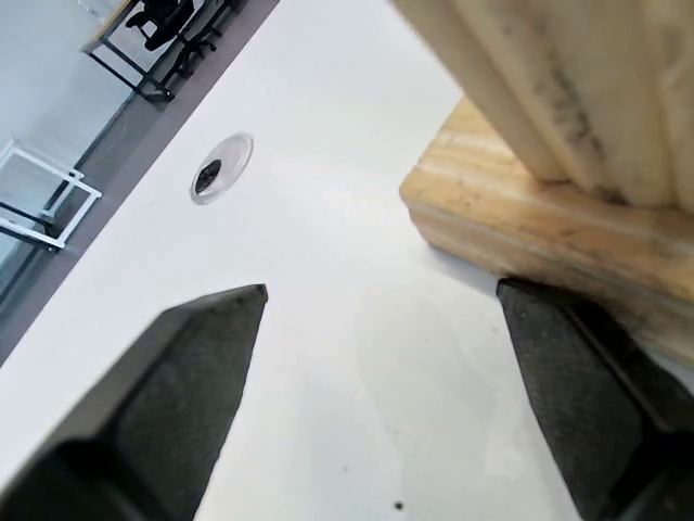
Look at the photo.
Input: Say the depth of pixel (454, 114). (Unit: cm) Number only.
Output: 10.7
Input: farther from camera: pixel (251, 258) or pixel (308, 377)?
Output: pixel (251, 258)
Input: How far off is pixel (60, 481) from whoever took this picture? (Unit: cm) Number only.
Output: 4.2
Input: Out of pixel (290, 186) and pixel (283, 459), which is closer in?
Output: pixel (283, 459)
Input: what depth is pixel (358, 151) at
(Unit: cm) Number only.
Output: 17.9
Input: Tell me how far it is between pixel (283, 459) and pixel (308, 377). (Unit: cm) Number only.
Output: 3.0
